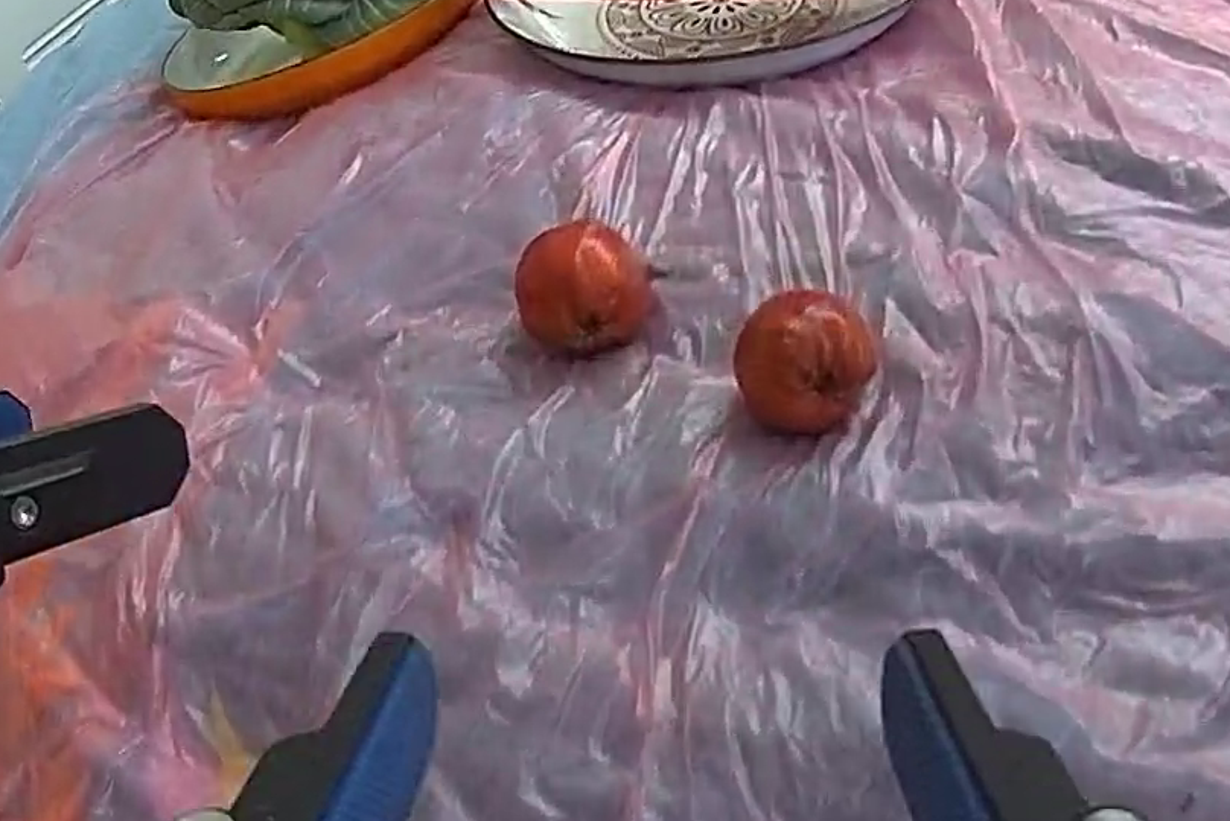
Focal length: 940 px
Would a ruler show the small red fruit at (807, 355) as wider than 2 in?
No
